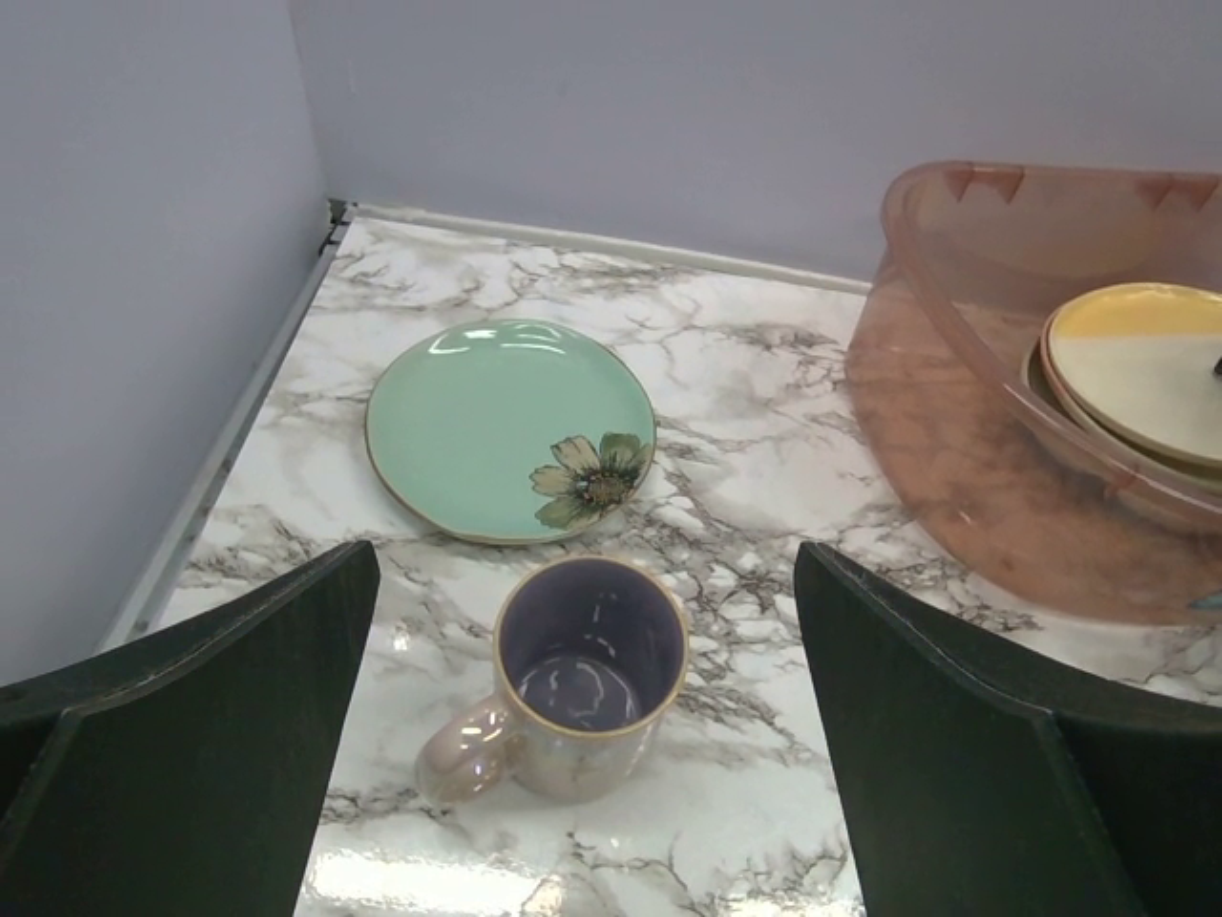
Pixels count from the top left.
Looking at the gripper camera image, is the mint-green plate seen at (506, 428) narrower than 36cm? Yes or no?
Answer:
Yes.
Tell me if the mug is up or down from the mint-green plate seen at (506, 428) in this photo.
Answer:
Down.
